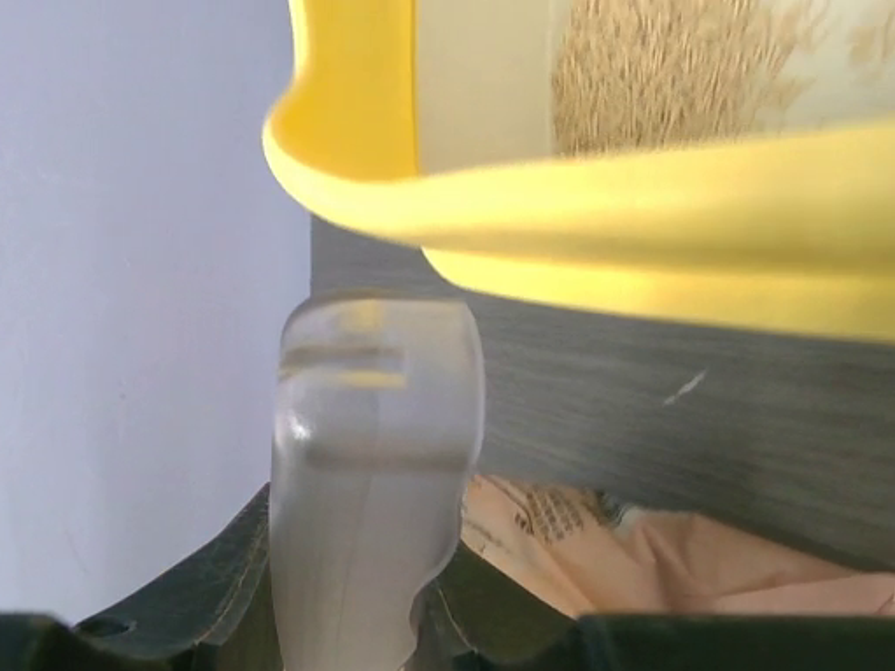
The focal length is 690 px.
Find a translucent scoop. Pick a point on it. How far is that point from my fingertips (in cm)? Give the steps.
Where the fingertips would meet: pixel (345, 500), depth ≈ 14.9 cm
Translucent scoop: pixel (380, 382), depth ≈ 9.8 cm
Ahead = object depth − fingertip depth = 9.8 − 14.9 = -5.1 cm
Right of the fingertips ≈ 0.6 cm
Down from the fingertips ≈ -2.3 cm
Total distance = √(ahead² + right² + down²) = √((-5.1)² + 0.6² + (-2.3)²) = 5.6 cm
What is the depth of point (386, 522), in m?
0.11
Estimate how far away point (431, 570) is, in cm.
10.0
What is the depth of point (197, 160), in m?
0.65
